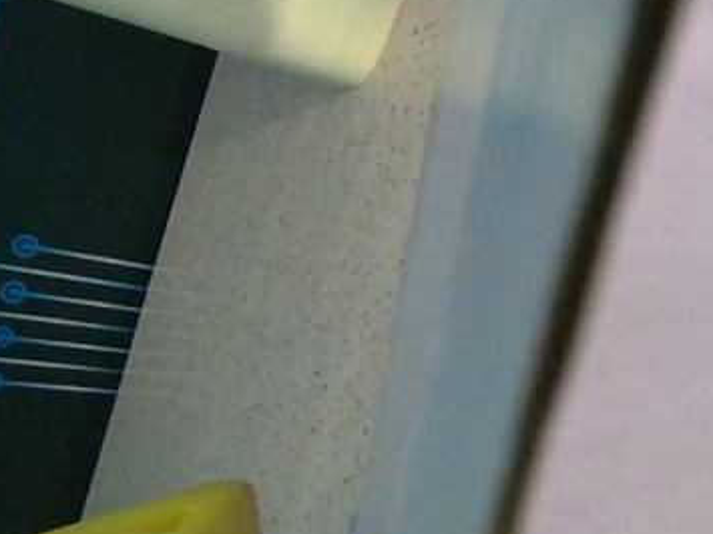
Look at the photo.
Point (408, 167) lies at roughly 349 millimetres from the camera.
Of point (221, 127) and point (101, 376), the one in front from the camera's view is point (221, 127).
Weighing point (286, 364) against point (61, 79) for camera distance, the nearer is point (286, 364).
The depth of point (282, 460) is 402 millimetres.
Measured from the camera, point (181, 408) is 524 millimetres away.
